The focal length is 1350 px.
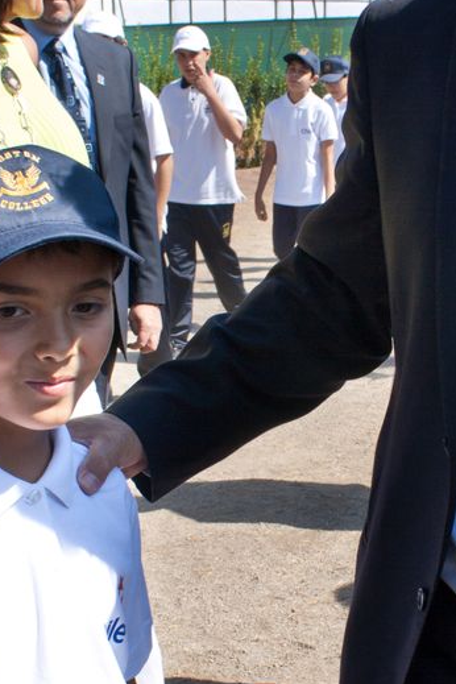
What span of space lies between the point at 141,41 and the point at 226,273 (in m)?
16.8

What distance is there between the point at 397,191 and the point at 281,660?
2.91 metres

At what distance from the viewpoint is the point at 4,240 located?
162cm

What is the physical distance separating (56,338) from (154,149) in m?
5.48

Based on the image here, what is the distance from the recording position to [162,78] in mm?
21571

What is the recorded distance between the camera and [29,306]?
166cm

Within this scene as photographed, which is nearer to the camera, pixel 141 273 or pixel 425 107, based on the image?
pixel 425 107

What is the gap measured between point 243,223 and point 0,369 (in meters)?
14.3

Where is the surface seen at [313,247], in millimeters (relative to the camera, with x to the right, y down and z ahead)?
(131, -145, 2080)

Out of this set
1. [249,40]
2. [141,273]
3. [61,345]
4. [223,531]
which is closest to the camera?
[61,345]

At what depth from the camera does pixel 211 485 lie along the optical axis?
653 centimetres

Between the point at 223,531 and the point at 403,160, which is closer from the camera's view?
the point at 403,160

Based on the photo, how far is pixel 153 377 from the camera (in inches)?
84.0

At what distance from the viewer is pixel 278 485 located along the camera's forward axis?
647cm

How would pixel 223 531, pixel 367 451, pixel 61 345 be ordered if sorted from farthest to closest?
pixel 367 451
pixel 223 531
pixel 61 345

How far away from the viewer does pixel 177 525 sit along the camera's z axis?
5.94 meters

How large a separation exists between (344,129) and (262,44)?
2161 centimetres

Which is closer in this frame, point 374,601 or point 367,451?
point 374,601

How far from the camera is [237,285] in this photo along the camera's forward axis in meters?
8.66

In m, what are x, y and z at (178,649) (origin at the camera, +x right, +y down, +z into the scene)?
(-0.17, 1.04, 4.59)

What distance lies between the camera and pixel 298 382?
6.95 ft

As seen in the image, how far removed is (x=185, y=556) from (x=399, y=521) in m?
3.77

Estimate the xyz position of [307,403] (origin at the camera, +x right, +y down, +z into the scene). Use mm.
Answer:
(128, 100, 2175)
